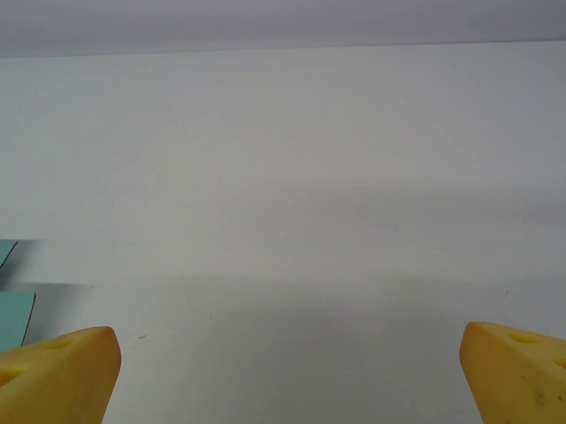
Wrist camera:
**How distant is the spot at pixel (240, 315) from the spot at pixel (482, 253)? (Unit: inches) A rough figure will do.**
I get 5in.

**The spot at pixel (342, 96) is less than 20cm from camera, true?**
Nope

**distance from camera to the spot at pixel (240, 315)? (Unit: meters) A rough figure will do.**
0.18m.

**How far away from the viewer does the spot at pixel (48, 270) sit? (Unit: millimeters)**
Estimated at 202mm.

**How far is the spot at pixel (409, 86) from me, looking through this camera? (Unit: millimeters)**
That's 316mm.

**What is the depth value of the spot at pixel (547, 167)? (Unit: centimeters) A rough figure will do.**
Close to 24cm.

